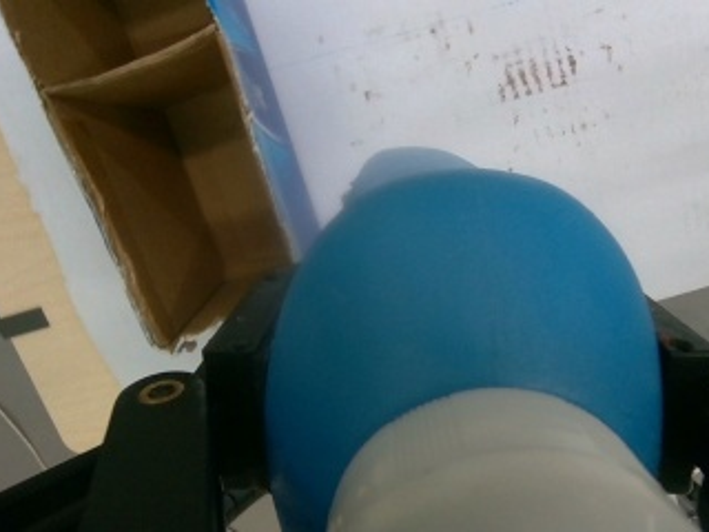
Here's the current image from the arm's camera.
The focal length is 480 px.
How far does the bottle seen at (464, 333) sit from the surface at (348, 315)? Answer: Around 1.8 cm.
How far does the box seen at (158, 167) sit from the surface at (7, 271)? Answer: Around 21.8 cm.
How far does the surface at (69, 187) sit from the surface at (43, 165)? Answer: Around 2.8 cm.
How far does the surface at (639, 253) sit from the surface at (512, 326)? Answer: Around 48.8 cm.
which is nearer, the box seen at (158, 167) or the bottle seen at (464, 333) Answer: The bottle is closer to the camera.
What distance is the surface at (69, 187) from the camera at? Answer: Somewhere near 44.4 cm.
